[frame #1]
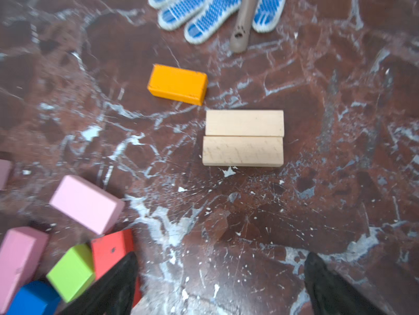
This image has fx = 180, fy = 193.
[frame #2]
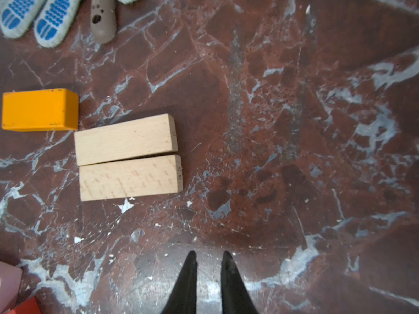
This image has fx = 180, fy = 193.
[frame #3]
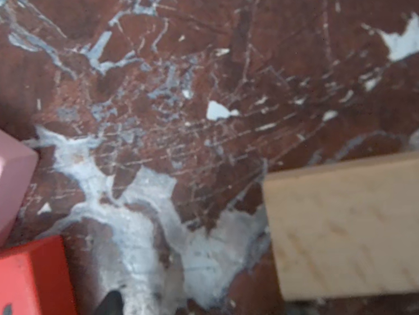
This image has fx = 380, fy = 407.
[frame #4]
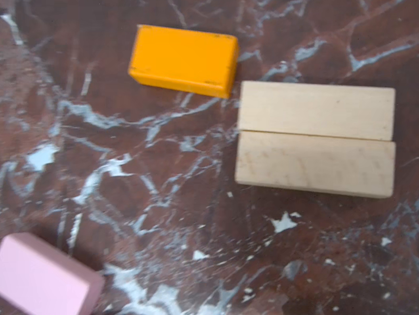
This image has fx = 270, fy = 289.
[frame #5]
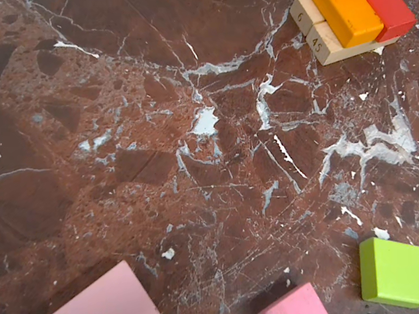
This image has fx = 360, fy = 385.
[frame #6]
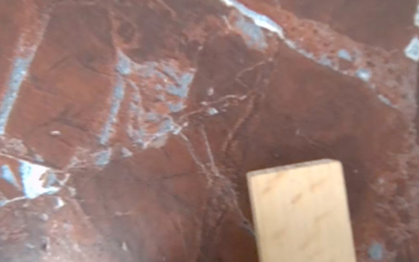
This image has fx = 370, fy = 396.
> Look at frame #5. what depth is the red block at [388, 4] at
10.1 inches
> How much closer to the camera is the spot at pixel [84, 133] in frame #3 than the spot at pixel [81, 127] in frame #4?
2.7 inches
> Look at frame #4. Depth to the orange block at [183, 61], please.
6.2 inches
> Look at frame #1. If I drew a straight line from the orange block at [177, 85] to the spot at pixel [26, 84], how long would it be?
7.6 inches
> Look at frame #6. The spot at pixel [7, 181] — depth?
4.5 inches
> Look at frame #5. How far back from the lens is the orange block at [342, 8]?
9.7 inches
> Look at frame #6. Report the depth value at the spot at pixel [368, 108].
4.4 inches
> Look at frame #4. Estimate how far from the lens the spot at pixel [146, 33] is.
6.5 inches
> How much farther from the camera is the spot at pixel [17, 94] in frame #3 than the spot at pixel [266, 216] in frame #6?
0.8 inches
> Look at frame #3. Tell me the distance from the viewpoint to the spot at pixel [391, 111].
3.7 inches
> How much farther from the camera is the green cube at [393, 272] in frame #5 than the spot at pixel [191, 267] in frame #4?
1.7 inches
